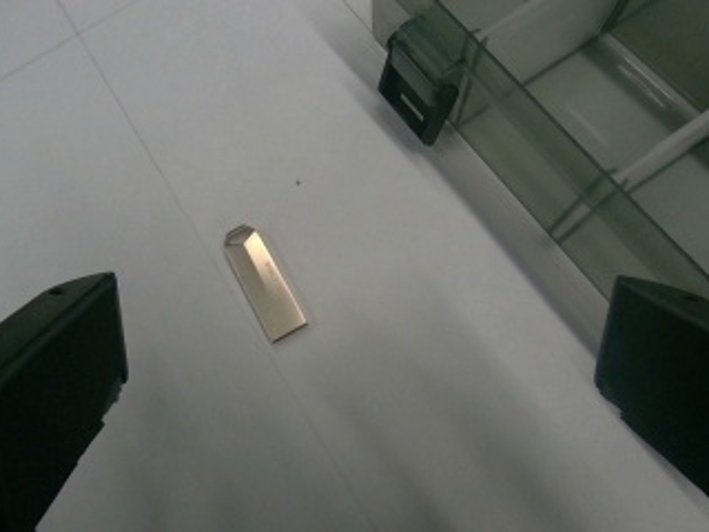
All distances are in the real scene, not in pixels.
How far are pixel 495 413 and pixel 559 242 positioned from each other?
0.053m

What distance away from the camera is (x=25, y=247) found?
157 mm

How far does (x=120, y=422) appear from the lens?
0.140 metres

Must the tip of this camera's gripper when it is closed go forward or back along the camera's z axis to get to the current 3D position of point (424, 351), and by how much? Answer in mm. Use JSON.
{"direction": "forward", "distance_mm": 30}

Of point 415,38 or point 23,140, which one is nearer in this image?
point 415,38

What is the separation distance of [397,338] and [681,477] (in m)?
0.080

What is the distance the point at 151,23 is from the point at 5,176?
80 millimetres

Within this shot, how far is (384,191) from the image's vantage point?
158mm

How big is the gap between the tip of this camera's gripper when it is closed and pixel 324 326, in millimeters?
37

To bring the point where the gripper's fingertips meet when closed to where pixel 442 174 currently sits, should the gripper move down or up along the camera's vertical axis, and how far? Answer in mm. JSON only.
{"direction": "up", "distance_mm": 36}

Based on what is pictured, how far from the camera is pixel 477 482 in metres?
0.133

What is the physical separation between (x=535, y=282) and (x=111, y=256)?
0.443ft

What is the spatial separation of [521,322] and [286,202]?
0.266 feet

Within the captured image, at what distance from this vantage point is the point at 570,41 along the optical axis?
0.517ft

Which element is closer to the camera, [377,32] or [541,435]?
[541,435]

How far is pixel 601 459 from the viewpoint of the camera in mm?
133

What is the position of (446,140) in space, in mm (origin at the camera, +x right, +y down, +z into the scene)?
(30, -41, 161)

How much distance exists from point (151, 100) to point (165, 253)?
2.38 inches

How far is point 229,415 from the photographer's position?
14.0 cm

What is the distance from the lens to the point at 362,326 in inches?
5.75

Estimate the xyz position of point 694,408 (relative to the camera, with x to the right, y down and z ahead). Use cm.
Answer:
(5.0, 2.1, 7.5)

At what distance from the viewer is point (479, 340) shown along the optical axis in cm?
14.3

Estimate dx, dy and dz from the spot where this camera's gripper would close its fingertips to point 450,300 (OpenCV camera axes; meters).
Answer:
(0.029, 0.004, 0.034)

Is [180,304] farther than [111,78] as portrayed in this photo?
No

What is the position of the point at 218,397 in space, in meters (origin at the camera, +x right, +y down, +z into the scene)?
(-0.041, 0.040, 0.142)
